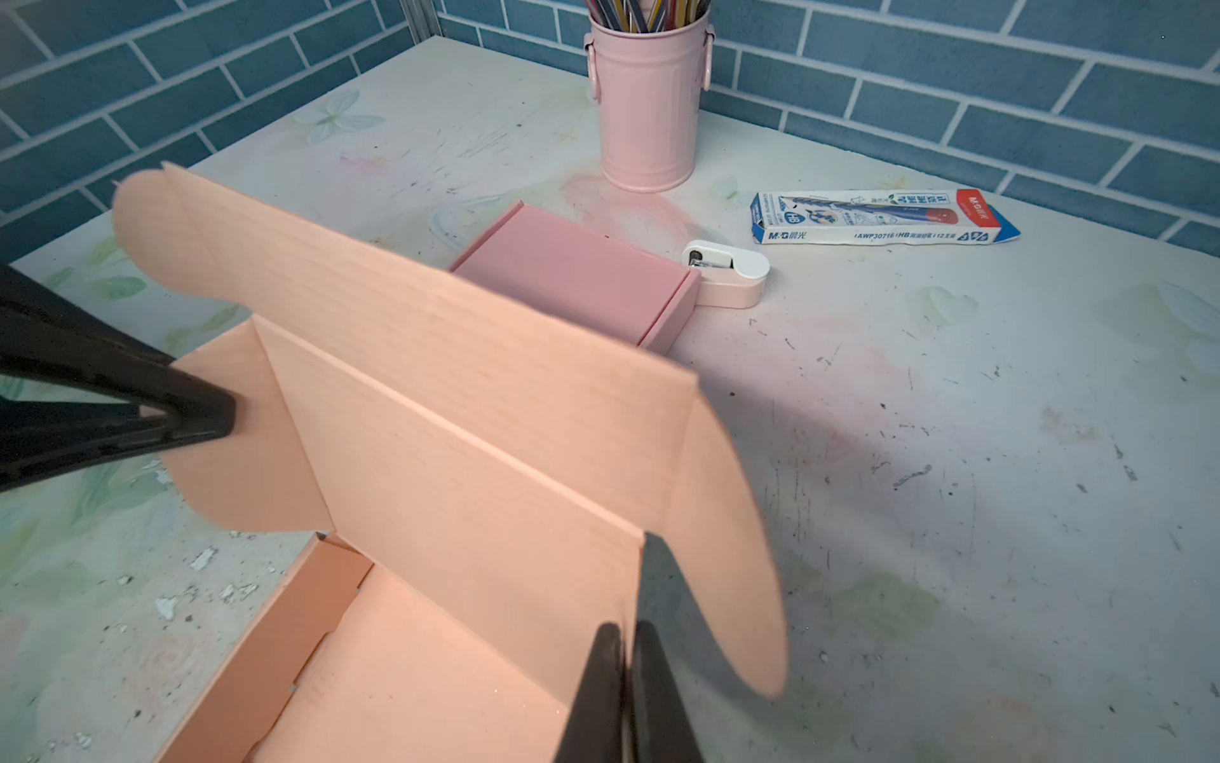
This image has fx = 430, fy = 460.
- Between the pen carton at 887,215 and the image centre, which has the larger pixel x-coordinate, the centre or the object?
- the object
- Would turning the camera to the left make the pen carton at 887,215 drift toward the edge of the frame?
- yes
